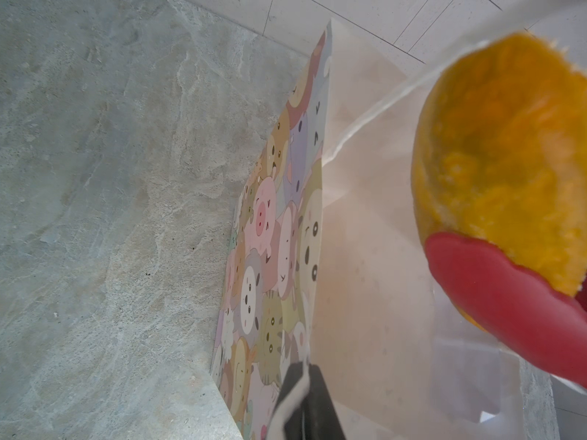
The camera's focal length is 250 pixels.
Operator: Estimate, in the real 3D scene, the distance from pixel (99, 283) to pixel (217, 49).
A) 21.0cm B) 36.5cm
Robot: B)
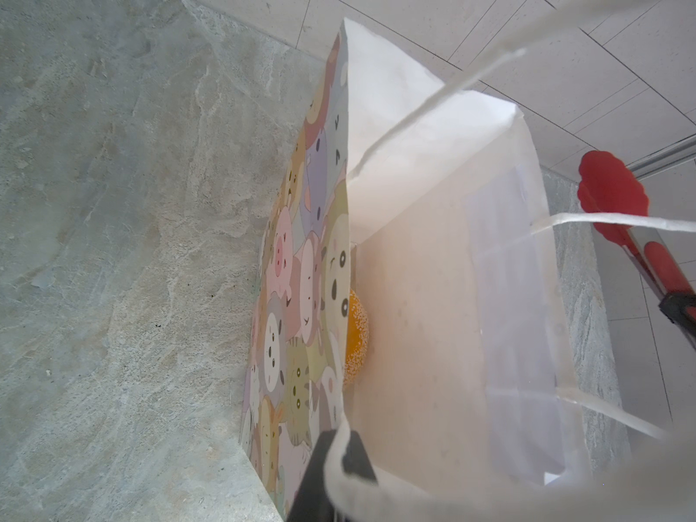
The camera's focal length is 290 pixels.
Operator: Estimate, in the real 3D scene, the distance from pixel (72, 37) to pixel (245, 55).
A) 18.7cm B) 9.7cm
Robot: A)
